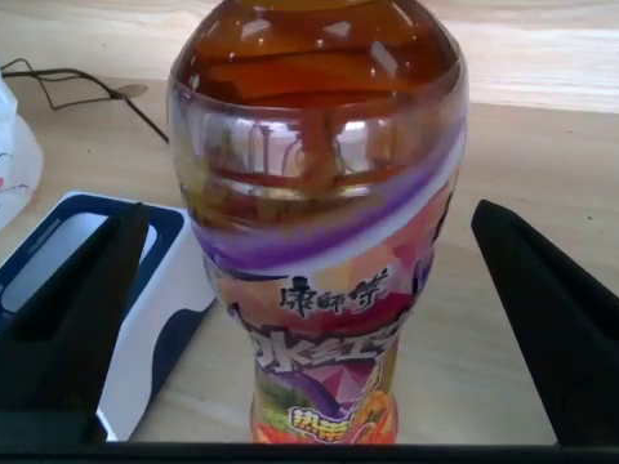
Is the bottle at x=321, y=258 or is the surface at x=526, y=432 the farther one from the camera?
surface at x=526, y=432
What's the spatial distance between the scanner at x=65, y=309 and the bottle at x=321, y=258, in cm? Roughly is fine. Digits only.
5
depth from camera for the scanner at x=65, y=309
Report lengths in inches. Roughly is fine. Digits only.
3
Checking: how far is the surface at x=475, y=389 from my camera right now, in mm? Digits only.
214
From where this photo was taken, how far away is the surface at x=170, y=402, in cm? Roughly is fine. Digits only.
21
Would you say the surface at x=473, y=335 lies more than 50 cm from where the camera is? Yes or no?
No
